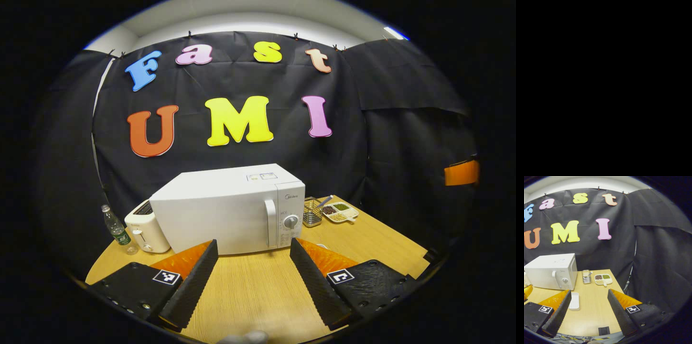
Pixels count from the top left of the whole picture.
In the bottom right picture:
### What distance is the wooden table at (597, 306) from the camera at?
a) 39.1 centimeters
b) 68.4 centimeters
a) 39.1 centimeters

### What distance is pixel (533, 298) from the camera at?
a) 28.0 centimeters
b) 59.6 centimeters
a) 28.0 centimeters

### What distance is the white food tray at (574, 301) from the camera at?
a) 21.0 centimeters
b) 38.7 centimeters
b) 38.7 centimeters

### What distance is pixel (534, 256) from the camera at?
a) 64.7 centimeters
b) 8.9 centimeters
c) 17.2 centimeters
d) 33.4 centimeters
a) 64.7 centimeters

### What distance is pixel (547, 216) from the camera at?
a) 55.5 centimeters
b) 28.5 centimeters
a) 55.5 centimeters

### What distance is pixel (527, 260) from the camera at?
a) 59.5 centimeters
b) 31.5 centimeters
a) 59.5 centimeters

